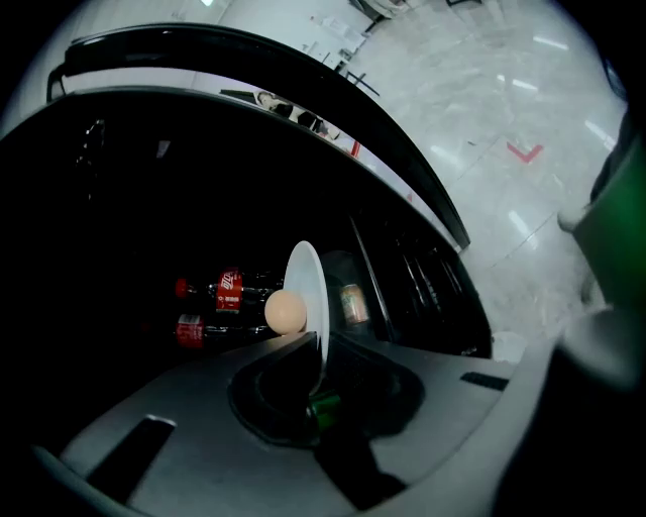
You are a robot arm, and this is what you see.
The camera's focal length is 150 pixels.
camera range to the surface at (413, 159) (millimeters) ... 185
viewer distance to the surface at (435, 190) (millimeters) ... 242
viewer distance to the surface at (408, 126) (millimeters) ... 823
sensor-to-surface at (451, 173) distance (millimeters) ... 604
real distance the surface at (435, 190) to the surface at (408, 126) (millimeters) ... 1102
